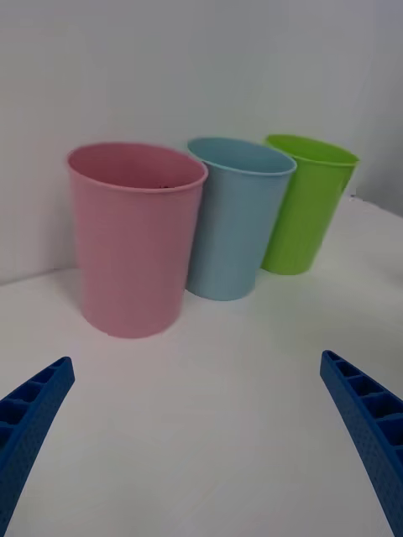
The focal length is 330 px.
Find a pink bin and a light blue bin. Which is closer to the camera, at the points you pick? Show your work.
Pink bin: pixel (134, 240), depth ≈ 35.9 cm
Light blue bin: pixel (235, 218), depth ≈ 45.2 cm
Comparison: 35.9 < 45.2
Answer: pink bin
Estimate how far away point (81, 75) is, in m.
0.43
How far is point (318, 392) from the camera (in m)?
0.41
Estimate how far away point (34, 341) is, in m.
0.43
